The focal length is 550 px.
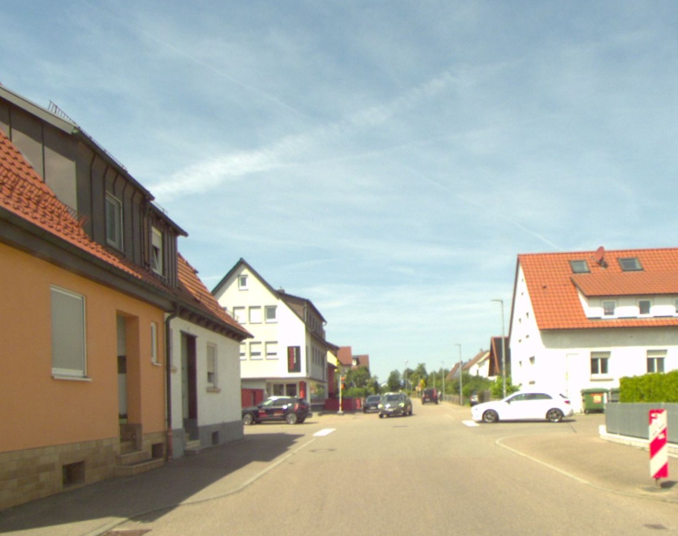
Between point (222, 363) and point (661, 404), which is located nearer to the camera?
point (661, 404)

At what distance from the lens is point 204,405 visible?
50.2ft

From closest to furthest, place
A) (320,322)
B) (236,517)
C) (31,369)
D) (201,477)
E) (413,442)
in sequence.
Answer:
(236,517), (31,369), (201,477), (413,442), (320,322)

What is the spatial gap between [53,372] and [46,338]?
534 mm

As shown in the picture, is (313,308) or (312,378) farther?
(313,308)

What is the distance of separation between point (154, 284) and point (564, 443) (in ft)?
37.6

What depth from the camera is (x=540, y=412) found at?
22.7 m

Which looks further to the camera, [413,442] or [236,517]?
[413,442]

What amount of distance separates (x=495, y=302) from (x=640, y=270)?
9.18 meters

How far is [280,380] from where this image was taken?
137ft

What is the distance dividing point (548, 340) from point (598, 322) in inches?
107

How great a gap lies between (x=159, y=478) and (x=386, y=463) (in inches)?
193

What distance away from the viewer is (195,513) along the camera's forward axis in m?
7.48

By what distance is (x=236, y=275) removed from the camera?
43.9 meters

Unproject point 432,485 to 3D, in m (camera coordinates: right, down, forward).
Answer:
(1.65, 3.76, 8.95)

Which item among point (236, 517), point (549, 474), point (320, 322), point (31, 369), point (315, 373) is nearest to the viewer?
point (236, 517)

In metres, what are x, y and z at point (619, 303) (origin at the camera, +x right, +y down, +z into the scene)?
(14.71, 1.92, 28.53)

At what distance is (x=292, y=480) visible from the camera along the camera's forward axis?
10088mm

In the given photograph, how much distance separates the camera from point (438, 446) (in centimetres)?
1543

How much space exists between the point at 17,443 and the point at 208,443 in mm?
8229

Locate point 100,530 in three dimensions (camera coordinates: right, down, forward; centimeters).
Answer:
(-305, 331, 655)

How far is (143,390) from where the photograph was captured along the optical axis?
37.7ft

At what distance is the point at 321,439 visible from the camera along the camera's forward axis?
19.6m
